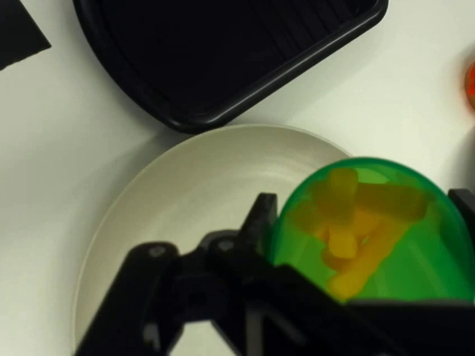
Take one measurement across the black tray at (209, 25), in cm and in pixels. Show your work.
True size ≈ 18.9 cm
Edge pixels: (89, 43), (346, 43)
Apparent size = 346 − 89 = 257 px
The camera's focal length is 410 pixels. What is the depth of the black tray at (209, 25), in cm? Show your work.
Depth = focal length × true size / apparent size = 410 × 18.9 / 257 = 30.2 cm
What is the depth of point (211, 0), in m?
0.326
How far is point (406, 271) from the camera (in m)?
0.137
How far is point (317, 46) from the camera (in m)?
0.320
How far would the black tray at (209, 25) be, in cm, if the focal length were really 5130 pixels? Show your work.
Depth = focal length × true size / apparent size = 5130 × 18.9 / 257 = 377.3 cm
